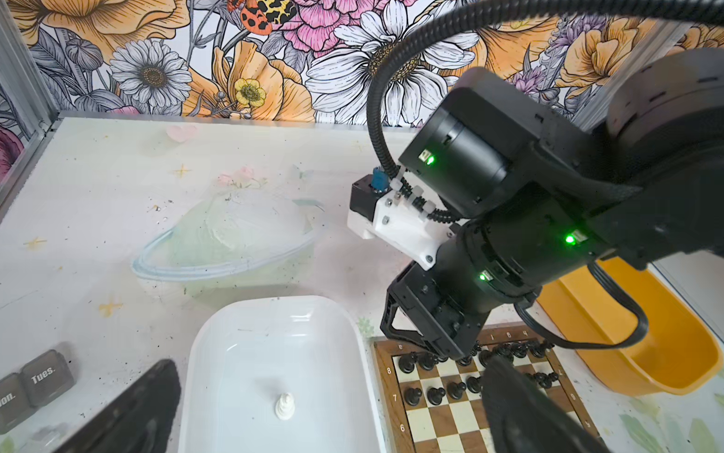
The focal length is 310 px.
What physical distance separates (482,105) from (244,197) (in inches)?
15.88

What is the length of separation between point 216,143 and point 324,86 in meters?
0.237

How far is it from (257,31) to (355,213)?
405 millimetres

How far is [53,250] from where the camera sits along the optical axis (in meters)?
0.358

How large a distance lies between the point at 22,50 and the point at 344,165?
545 mm

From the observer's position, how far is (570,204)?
6.78 inches

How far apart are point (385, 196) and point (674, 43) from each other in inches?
32.47

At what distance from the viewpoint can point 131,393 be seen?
76 mm

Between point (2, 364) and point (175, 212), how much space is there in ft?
0.734

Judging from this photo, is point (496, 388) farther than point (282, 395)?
No

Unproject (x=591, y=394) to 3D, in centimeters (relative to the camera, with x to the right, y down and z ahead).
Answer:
(28.4, 19.4, 44.1)

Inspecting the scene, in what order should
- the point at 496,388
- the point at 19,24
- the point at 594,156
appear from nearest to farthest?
1. the point at 496,388
2. the point at 594,156
3. the point at 19,24

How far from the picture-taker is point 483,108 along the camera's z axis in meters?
0.164

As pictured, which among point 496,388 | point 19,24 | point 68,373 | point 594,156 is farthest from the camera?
point 19,24

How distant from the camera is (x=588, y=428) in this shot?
39.9cm

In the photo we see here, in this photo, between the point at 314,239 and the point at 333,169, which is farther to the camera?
the point at 333,169

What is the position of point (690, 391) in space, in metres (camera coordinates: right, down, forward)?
(0.360, 0.167, 0.400)

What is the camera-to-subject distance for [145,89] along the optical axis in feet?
1.723

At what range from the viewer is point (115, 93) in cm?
51.7

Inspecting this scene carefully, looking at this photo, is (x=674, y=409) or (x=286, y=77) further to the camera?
(x=286, y=77)

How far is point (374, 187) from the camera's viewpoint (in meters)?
0.277

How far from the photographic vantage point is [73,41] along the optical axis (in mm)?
441

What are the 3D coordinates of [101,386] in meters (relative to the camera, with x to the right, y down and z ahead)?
(-0.260, 0.149, 0.300)
